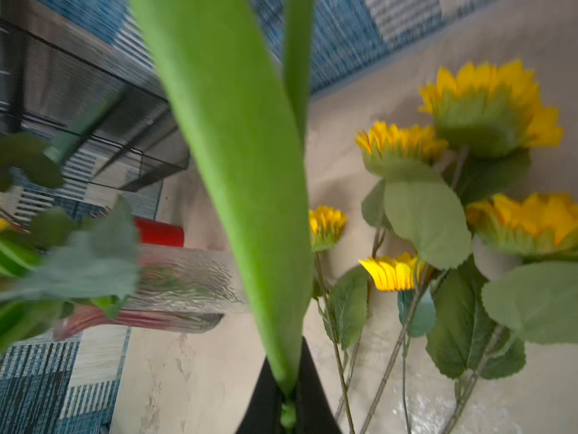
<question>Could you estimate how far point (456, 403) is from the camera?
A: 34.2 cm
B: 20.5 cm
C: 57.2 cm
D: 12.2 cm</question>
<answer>B: 20.5 cm</answer>
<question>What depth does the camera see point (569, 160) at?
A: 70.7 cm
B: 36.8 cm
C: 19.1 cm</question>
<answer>C: 19.1 cm</answer>
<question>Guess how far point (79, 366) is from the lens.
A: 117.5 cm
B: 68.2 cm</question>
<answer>B: 68.2 cm</answer>
